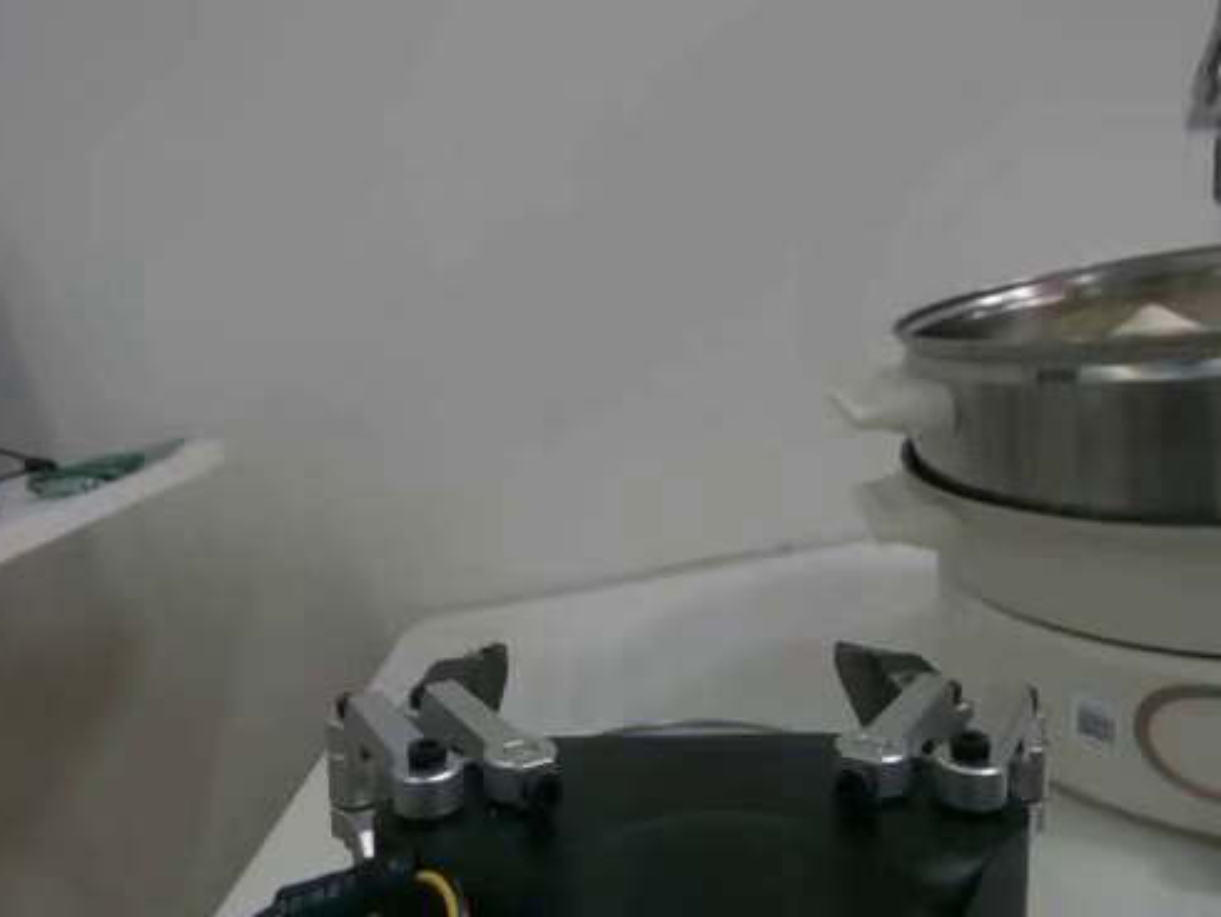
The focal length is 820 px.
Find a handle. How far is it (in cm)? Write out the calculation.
Location: (898, 402)
Opposite edges: (833, 401), (953, 401)
Size in pixels = 953 - 833 = 120 px
Physical size ≈ 5.9 cm
Distance = focal length * physical size / size in pixels = 820 * 5.9 / 120 = 40.3 cm
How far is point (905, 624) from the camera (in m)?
0.576
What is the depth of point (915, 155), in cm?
66.5
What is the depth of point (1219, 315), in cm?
49.0
